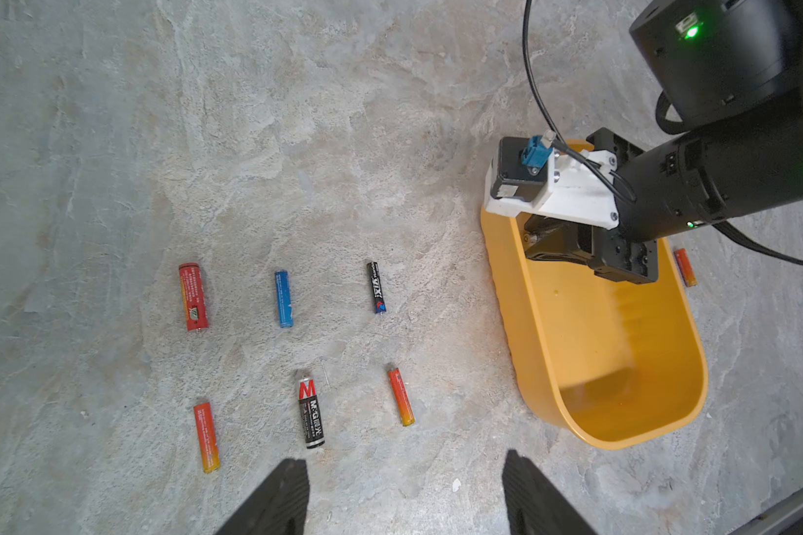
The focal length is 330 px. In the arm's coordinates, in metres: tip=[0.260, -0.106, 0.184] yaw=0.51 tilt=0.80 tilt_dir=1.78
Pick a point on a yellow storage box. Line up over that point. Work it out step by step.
Yellow storage box: at (613, 350)
Spot straight below the gripper: (346, 414)
Gap right in the image ≈ 0.268 m
Gap up in the image ≈ 0.049 m
Image right, in the arm's axes = (cos(yaw), sin(yaw)) = (cos(0.51), sin(0.51)) = (0.873, 0.488)
Image up, in the arm's axes = (-sin(yaw), cos(yaw)) = (-0.488, 0.873)
Move = gap right × image right + gap up × image up = 0.268 × (0.873, 0.488) + 0.049 × (-0.488, 0.873) = (0.210, 0.174) m
Target = tip + move = (0.260, -0.106) + (0.210, 0.174) = (0.470, 0.068) m
Length of the move = √(0.210² + 0.174²) = 0.273 m
Lined up to begin with (within 0.02 m)? 0.273 ≥ 0.02, so no
